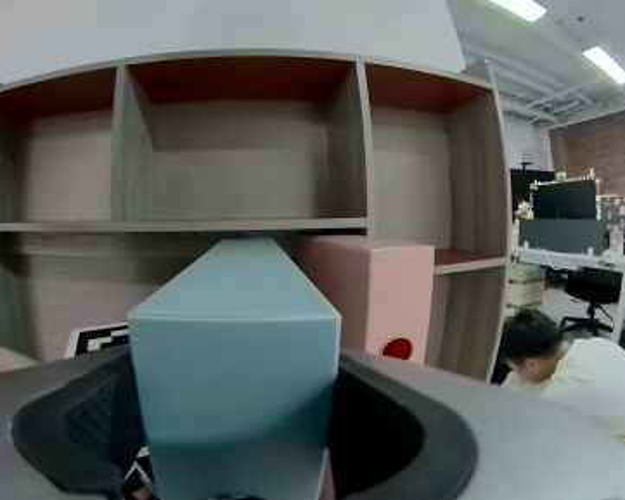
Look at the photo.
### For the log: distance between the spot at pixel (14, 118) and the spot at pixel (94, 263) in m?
0.335

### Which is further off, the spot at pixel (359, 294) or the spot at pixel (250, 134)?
spot at pixel (250, 134)

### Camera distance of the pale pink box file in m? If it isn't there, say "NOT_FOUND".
0.197

